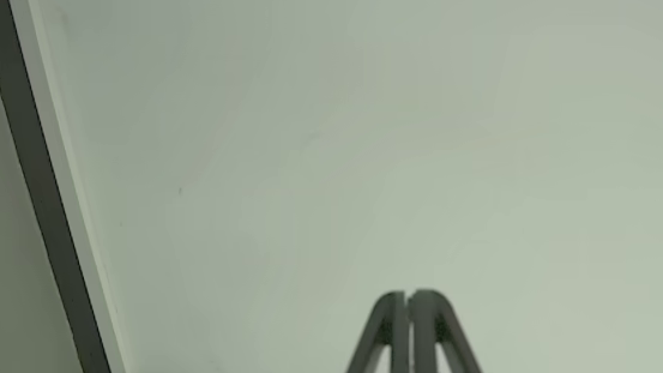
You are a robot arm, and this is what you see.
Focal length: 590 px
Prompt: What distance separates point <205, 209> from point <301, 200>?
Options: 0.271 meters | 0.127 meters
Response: 0.127 meters

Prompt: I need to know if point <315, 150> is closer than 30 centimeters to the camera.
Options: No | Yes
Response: No

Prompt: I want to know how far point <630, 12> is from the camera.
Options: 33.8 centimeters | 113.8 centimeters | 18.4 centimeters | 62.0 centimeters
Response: 62.0 centimeters

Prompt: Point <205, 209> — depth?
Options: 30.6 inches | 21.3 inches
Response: 30.6 inches

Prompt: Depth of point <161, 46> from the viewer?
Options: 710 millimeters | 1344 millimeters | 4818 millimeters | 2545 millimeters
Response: 710 millimeters

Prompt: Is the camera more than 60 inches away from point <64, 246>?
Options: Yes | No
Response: No

